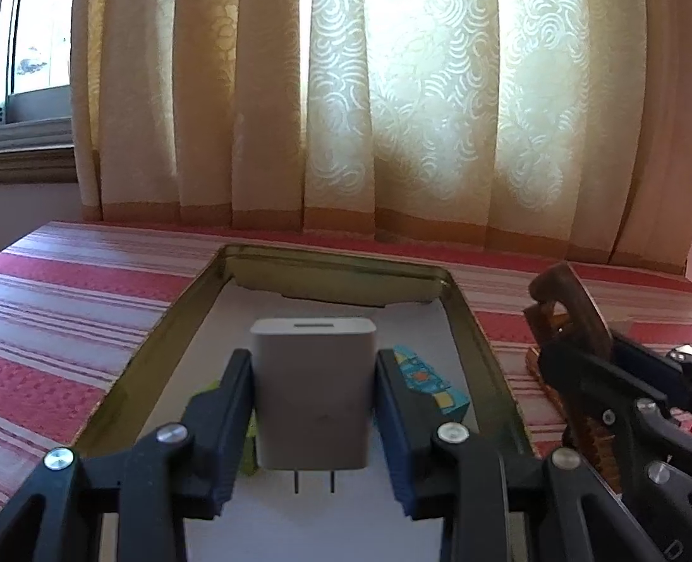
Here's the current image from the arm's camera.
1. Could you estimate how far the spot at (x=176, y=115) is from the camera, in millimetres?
About 405 millimetres.
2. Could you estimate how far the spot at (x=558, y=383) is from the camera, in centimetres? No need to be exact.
Roughly 12 centimetres from the viewpoint.
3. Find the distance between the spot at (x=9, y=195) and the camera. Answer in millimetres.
479 millimetres.
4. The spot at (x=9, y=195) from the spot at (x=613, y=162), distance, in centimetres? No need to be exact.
My estimate is 102 centimetres.
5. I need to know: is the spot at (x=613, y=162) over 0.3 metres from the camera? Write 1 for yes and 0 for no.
1
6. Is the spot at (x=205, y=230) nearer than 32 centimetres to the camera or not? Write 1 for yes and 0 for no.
0
